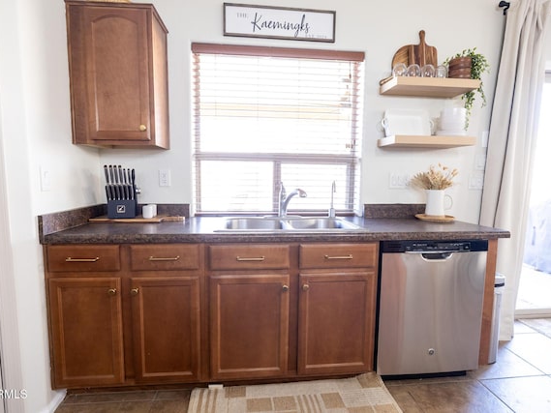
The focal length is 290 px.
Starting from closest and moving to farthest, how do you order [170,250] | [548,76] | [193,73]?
[170,250] < [193,73] < [548,76]

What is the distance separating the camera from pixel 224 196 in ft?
7.39

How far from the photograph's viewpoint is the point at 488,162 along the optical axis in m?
2.32

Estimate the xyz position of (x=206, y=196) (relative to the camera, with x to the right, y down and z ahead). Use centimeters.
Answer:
(-53, -7, 223)

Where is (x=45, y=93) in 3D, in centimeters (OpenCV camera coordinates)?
(-119, -58, 148)

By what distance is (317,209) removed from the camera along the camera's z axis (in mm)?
2335

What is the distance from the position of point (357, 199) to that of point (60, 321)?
206 centimetres

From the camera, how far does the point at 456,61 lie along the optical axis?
206 cm

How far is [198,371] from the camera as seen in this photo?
163 centimetres

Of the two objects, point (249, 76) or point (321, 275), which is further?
point (249, 76)

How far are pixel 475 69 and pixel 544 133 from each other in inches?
44.0

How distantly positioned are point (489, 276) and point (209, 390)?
182 cm

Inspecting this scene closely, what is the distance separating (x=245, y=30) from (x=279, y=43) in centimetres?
25

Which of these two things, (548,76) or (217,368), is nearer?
(217,368)

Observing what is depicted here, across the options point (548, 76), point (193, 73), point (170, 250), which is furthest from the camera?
point (548, 76)

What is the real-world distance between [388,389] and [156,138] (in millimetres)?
2057

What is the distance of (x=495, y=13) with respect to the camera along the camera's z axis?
2262 mm

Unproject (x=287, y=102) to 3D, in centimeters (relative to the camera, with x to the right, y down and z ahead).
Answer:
(9, -79, 223)

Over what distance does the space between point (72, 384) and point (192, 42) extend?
223cm

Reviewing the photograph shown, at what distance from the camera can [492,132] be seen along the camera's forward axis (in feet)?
7.52

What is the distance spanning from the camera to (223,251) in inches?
62.1

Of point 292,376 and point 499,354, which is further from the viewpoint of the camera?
point 499,354

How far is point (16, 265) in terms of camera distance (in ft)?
4.41
